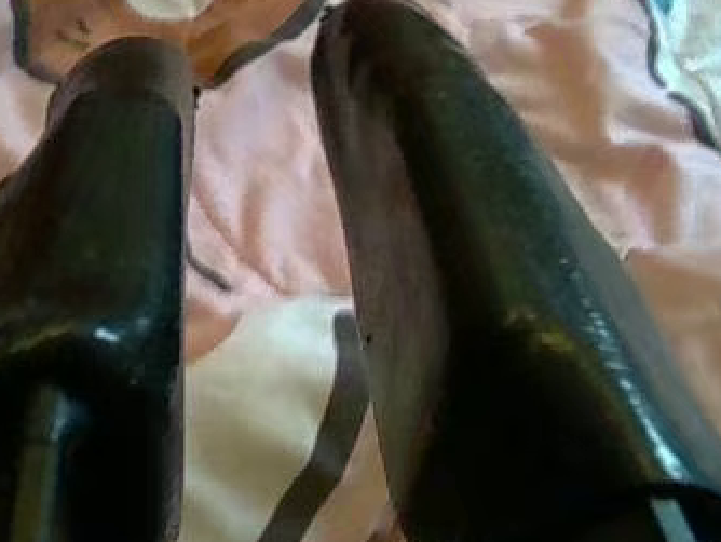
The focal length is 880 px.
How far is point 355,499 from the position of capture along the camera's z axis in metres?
0.244

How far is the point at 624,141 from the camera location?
0.422 m

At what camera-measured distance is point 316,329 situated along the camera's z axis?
0.248 meters

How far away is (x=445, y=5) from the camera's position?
450 mm

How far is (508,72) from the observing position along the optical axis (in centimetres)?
43.7

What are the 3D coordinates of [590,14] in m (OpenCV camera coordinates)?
(0.119, -0.135, 0.458)

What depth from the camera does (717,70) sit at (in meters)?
0.461

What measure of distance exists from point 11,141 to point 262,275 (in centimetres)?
12.6

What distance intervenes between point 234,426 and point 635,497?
17.1cm

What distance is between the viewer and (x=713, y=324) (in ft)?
0.913

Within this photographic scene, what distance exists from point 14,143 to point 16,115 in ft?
0.054

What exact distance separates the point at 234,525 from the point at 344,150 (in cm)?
16.7

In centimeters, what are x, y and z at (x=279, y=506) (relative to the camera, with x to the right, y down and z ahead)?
(-2.3, 6.3, 23.9)

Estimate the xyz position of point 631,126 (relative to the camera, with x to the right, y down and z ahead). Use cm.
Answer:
(12.7, -7.0, 42.7)

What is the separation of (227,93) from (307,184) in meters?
0.061

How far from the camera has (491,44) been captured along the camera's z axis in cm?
44.2

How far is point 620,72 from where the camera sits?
442 millimetres
